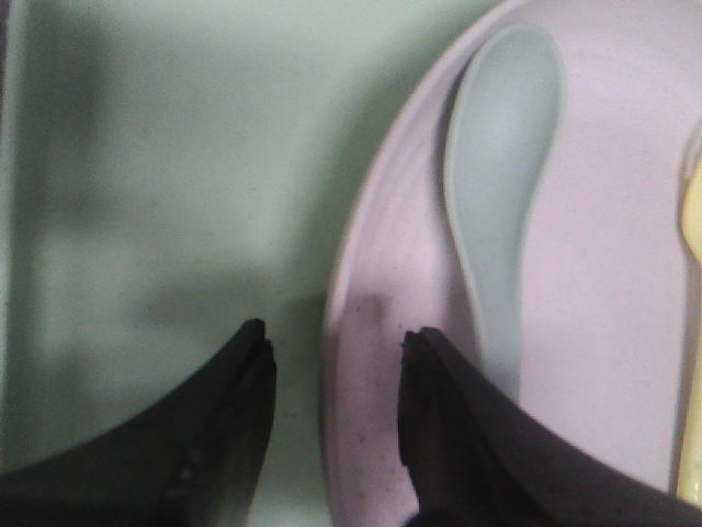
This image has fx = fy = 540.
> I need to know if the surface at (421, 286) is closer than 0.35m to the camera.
Yes
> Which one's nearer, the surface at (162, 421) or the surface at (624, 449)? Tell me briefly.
It's the surface at (162, 421).
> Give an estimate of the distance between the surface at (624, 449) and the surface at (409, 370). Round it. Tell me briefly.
Best guess: 0.12m.
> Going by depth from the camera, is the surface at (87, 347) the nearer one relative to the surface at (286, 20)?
Yes
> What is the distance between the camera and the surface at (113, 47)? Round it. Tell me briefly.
The depth is 0.12m.
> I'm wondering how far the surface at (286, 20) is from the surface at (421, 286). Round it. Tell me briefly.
Around 0.08m, point to point.
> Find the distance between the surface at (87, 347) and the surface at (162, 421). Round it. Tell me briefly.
~0.05m
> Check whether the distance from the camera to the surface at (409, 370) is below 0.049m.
No
